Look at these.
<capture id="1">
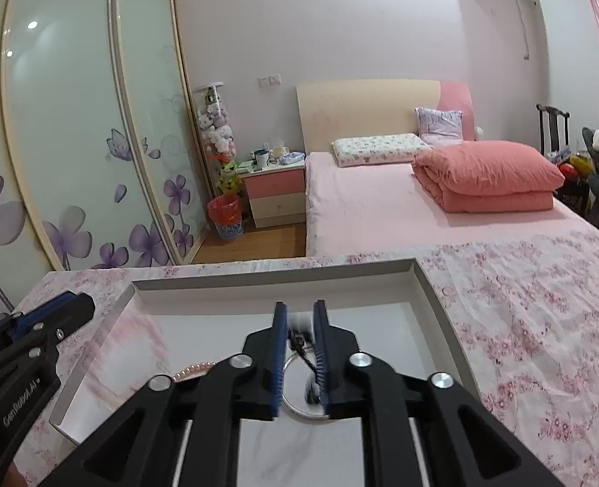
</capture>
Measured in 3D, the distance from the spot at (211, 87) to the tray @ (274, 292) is 6.5 ft.
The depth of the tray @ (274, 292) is 0.9 ft.
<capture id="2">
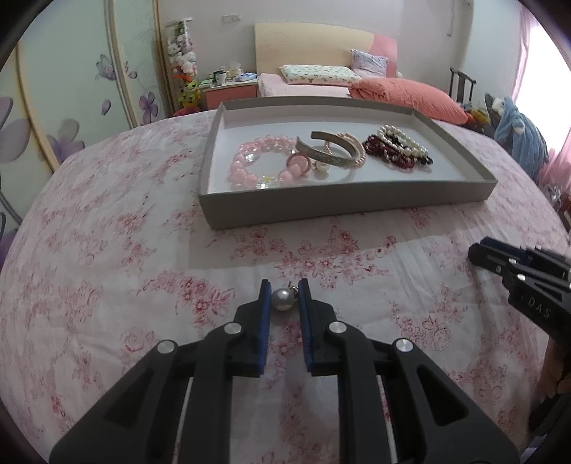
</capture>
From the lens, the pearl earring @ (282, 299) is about 0.4 ft away.
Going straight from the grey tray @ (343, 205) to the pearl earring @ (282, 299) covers 0.3 ft.
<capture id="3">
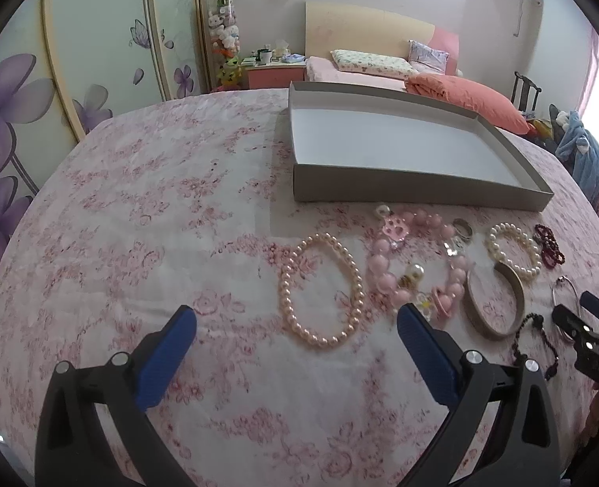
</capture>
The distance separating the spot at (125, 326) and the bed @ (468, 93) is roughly 4.9 ft.
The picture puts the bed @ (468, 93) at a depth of 2.8 ft.
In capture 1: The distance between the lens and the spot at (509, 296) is 0.7 ft.
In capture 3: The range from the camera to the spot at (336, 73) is 4.4 ft.
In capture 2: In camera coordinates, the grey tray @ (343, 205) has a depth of 0.5 ft.
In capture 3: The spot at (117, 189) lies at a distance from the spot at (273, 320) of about 0.7 ft.
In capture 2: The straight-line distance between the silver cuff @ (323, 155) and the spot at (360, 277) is 0.4 ft.
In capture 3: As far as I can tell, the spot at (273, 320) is 0.4 ft from the camera.
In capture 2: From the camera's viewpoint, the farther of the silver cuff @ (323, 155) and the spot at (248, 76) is the spot at (248, 76).
